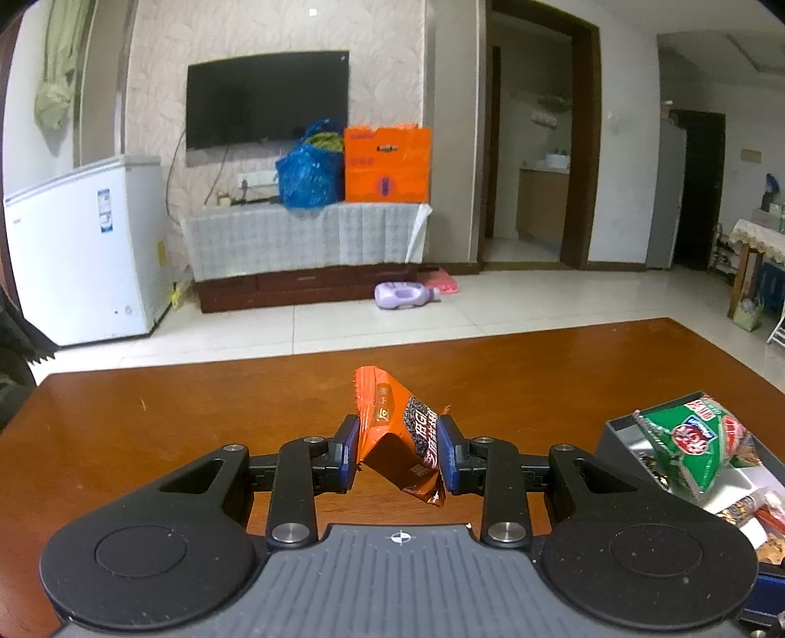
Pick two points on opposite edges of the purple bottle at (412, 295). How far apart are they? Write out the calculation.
Actual size ≈ 35.7 cm
Opposite edges: (375, 295), (440, 295)
Size in pixels = 440 − 375 = 65 px
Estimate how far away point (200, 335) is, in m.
1.579
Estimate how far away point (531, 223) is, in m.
3.529
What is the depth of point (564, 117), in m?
3.304
